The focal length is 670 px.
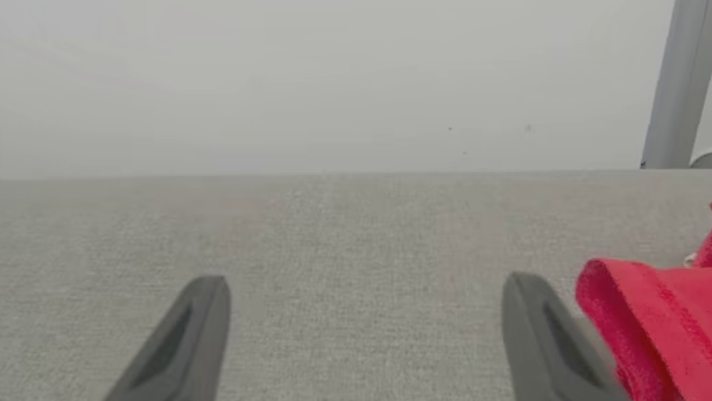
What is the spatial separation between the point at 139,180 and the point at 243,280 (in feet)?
0.417

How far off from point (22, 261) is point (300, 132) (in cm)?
31.1

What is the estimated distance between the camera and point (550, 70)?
1.933ft

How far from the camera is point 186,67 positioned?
570 millimetres

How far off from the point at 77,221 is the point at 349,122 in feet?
0.958

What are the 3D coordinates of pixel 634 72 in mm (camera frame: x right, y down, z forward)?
(250, -113, 595)

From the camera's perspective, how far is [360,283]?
309 mm

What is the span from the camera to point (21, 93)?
1.882 feet

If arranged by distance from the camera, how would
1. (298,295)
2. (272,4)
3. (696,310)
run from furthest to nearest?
(272,4) > (298,295) > (696,310)

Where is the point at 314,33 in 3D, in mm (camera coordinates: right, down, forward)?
(-34, -140, 560)

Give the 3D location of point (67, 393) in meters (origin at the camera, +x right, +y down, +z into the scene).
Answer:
(-0.110, 0.074, 0.257)

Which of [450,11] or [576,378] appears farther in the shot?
[450,11]

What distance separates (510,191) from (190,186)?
185 millimetres

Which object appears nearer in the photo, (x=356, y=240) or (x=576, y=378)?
(x=576, y=378)

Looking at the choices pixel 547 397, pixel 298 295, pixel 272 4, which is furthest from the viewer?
pixel 272 4

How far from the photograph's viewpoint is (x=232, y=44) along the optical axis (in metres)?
0.562

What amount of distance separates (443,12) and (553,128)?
6.05 inches

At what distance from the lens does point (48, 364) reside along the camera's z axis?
0.884ft

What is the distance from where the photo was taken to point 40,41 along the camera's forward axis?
552 mm

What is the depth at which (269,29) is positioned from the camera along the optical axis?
1.828 feet

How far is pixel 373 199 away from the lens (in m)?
0.373

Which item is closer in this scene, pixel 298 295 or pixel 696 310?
pixel 696 310

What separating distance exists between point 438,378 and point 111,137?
44.1 centimetres
